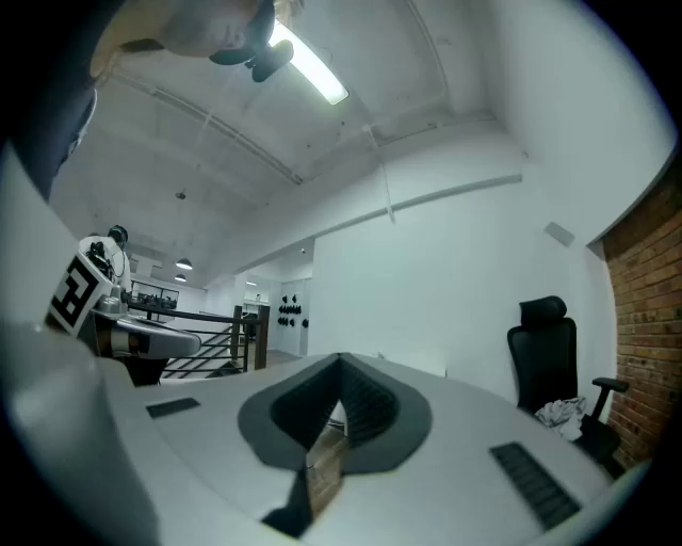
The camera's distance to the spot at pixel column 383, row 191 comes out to 1.56 m.
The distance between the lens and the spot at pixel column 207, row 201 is 3.06 m.
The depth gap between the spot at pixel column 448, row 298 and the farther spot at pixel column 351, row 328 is 0.39 m.
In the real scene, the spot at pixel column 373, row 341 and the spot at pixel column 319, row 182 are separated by 2.32 m, point to point.
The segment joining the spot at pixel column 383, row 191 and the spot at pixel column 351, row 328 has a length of 1.43 m.
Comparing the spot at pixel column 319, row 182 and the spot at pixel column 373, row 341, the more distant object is the spot at pixel column 319, row 182.
